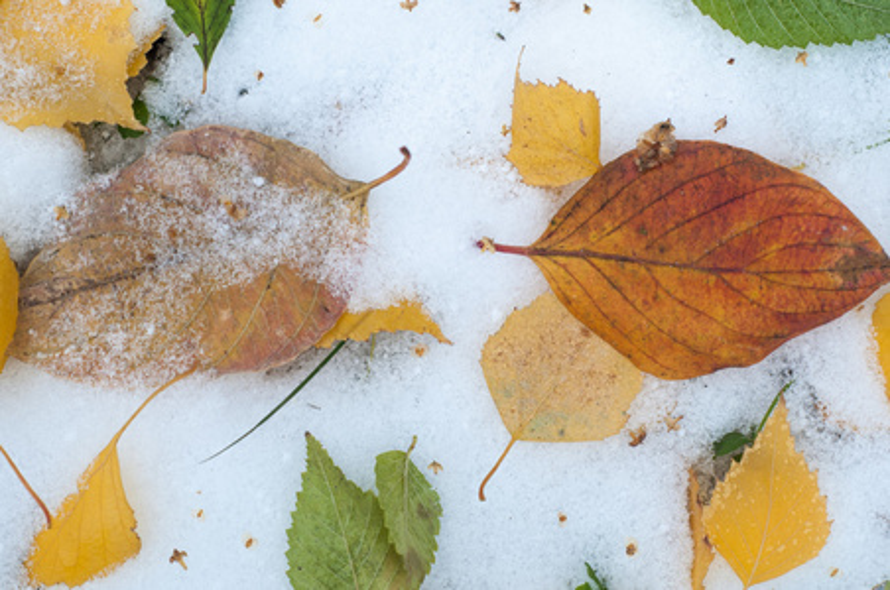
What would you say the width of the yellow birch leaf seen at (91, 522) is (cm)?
~2.2 cm

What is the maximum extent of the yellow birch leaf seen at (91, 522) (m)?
~0.064 m

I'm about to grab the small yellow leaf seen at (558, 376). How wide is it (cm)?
~3.9 cm

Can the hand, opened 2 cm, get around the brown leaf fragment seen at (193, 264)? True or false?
false

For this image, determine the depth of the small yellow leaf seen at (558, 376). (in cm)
~27.9 cm

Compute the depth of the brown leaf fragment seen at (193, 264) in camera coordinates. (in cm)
~27.4 cm

